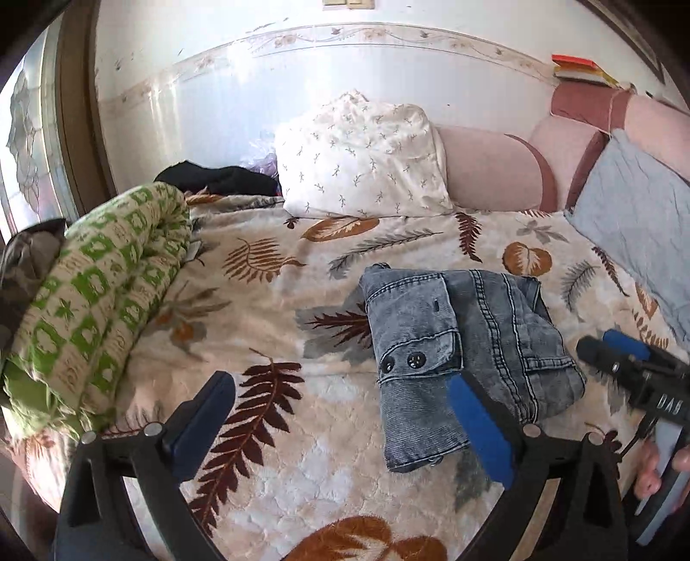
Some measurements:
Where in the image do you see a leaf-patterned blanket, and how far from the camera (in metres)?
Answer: x=268, y=311, 0.316 m
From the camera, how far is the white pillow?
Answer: 0.480 m
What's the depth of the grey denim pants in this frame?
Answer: 0.186 m
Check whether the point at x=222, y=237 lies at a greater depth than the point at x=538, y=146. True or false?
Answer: false
